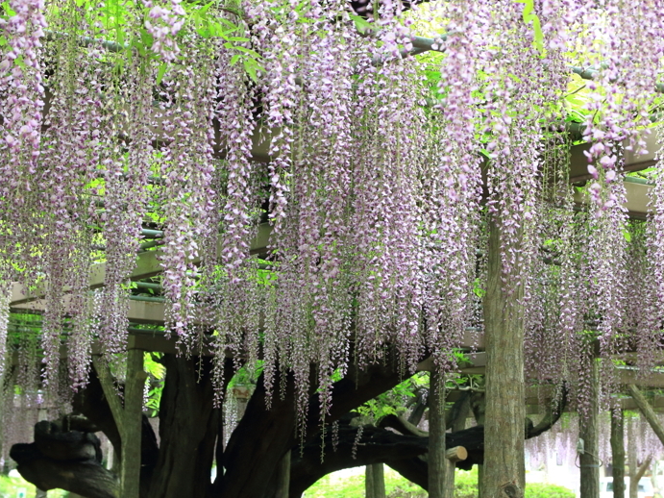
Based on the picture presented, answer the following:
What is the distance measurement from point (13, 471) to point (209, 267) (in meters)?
21.6

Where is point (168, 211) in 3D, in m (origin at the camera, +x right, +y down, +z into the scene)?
(-0.64, -0.14, 4.08)

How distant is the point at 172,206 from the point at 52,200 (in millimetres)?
854

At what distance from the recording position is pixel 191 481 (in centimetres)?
963

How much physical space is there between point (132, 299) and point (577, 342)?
3484 mm

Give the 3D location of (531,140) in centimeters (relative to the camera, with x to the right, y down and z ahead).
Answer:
(90, -48, 464)

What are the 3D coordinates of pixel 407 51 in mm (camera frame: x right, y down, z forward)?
(275, -715, 3749)

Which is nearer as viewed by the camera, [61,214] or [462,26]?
[462,26]

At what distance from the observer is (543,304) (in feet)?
25.0

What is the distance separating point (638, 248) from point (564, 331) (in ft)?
2.66

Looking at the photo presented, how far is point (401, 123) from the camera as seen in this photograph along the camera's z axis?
4382 mm

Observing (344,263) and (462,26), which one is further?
(344,263)

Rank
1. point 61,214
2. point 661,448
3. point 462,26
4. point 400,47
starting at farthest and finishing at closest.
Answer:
1. point 661,448
2. point 61,214
3. point 400,47
4. point 462,26

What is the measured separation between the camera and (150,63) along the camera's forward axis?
3.78 meters

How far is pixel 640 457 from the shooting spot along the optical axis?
68.2 feet

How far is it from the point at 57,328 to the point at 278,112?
9.35 feet

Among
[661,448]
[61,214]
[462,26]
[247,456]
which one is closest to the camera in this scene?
[462,26]

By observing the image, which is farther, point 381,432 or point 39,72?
point 381,432

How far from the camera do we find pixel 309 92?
4.23m

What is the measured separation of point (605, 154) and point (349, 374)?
4.87 meters

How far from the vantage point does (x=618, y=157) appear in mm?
4965

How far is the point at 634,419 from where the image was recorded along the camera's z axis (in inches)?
694

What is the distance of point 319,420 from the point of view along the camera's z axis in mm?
9074
